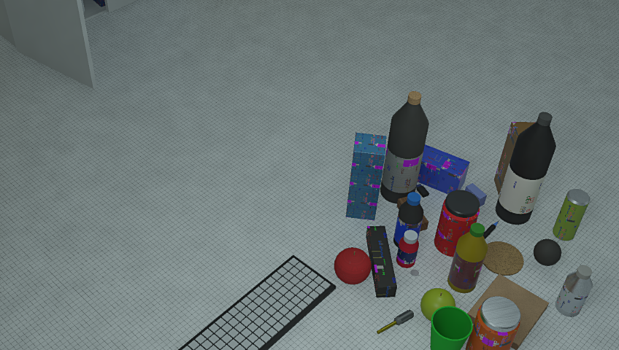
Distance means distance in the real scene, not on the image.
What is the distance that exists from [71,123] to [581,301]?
1.360 meters

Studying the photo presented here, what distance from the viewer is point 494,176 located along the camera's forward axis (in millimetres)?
2011

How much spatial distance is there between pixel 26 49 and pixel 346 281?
1.222 metres

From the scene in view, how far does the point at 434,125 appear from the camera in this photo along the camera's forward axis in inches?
84.48

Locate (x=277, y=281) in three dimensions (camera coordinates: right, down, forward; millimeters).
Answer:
(-72, 236, 1717)

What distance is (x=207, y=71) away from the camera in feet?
7.452

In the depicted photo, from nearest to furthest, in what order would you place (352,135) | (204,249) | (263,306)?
(263,306) < (204,249) < (352,135)

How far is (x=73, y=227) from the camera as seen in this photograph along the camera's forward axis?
1820 millimetres

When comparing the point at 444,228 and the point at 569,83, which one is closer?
the point at 444,228

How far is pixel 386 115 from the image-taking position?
7.111 feet

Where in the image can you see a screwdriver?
(398, 320)

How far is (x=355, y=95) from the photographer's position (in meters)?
2.226

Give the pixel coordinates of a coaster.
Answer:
(503, 259)

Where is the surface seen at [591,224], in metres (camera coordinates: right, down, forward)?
(0.697, 0.122, 1.906)

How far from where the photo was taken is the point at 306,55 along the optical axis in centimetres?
235.2

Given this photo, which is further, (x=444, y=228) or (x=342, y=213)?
(x=342, y=213)

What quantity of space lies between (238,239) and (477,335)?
1.961 ft

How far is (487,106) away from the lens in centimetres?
221.9

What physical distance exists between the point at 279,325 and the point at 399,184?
0.476 meters
